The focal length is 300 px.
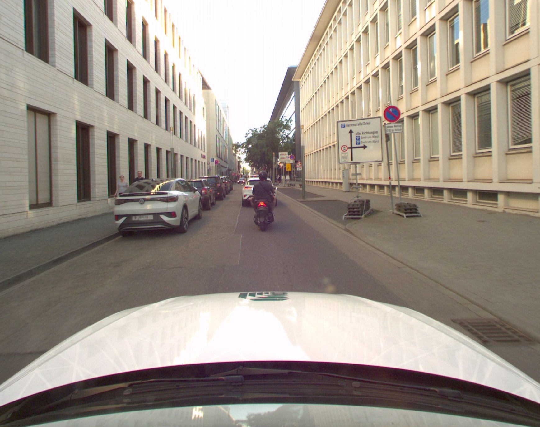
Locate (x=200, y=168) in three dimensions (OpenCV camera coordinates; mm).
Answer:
(-9072, -5747, 37988)

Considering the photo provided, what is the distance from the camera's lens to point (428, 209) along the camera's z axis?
11.0 metres

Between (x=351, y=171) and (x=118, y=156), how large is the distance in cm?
1554

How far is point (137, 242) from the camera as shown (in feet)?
24.5

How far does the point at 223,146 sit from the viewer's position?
235 feet

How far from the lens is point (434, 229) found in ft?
25.8

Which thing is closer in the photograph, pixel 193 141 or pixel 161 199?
pixel 161 199

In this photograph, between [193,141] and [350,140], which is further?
[193,141]

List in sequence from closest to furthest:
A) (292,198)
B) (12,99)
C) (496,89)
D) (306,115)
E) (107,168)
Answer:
(12,99), (496,89), (107,168), (292,198), (306,115)

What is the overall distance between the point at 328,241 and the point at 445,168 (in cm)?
736

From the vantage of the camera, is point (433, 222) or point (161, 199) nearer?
point (161, 199)

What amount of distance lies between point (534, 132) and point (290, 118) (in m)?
53.3

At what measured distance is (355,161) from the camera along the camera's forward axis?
11.1 meters

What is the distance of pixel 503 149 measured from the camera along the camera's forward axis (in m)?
9.16

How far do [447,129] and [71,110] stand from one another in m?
14.0

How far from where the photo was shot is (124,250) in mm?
6712

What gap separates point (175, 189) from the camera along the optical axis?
815 centimetres

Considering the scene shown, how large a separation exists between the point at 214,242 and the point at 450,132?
10.1 metres

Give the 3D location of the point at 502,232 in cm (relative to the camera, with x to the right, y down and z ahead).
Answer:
(524, 37, 712)

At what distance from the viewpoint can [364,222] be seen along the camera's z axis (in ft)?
30.5

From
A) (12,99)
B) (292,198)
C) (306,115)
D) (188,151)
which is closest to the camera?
(12,99)

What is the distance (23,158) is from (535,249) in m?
12.0

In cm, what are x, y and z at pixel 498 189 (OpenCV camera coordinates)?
(684, -74, 932)
